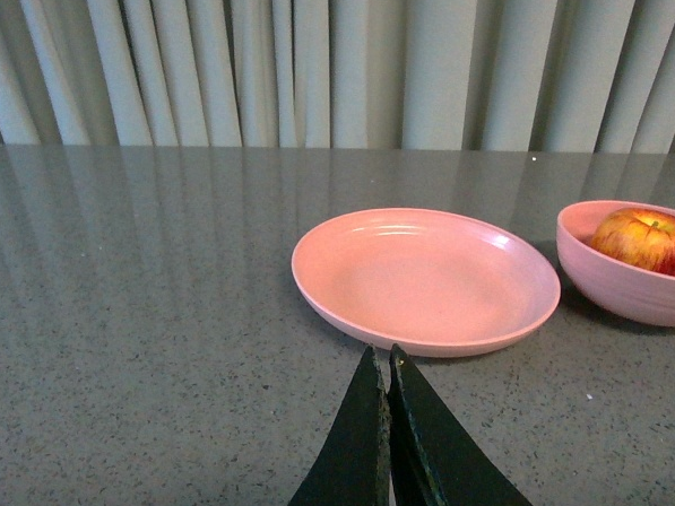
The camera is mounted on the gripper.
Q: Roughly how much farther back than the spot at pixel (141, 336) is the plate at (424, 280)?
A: About 5.9 cm further away.
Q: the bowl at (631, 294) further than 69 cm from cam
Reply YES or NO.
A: NO.
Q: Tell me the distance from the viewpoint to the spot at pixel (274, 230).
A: Looks like 44.5 cm.
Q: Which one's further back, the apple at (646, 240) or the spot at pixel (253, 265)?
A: That would be the spot at pixel (253, 265).
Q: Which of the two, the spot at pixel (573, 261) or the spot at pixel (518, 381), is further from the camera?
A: The spot at pixel (573, 261) lies farther out.
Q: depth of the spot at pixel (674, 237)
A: Estimated at 30.6 cm.
